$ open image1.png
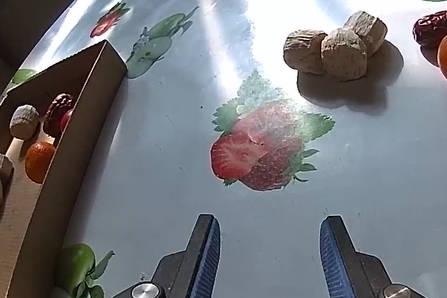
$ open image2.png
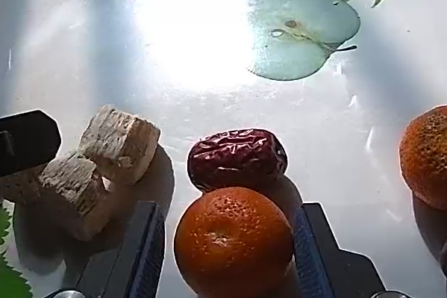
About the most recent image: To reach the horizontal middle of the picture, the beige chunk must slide right.
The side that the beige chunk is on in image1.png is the right.
